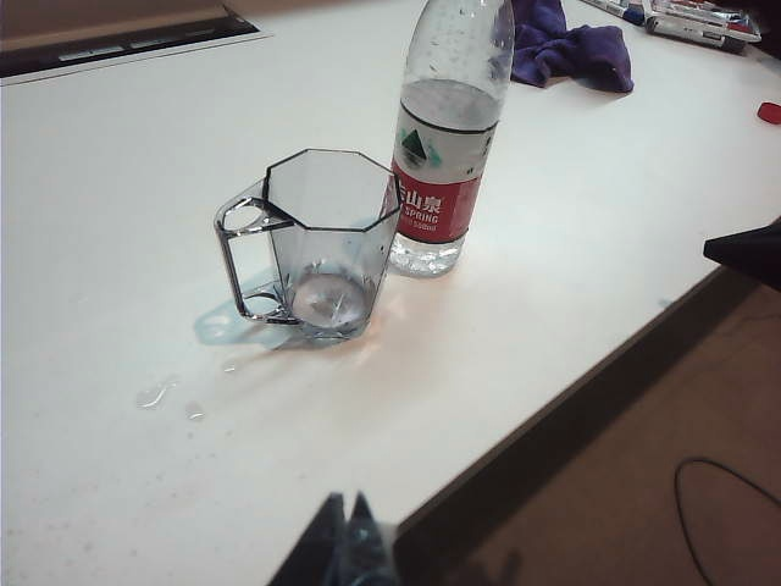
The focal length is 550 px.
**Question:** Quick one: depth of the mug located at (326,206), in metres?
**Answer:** Close to 0.357 m.

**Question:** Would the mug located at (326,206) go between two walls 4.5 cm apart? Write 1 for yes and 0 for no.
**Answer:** 0

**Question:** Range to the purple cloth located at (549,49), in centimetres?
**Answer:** Depth: 68.2 cm.

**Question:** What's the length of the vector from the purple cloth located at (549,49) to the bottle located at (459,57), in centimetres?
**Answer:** Straight line: 43.9 cm.

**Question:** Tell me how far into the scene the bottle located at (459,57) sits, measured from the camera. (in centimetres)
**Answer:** About 30.6 cm.

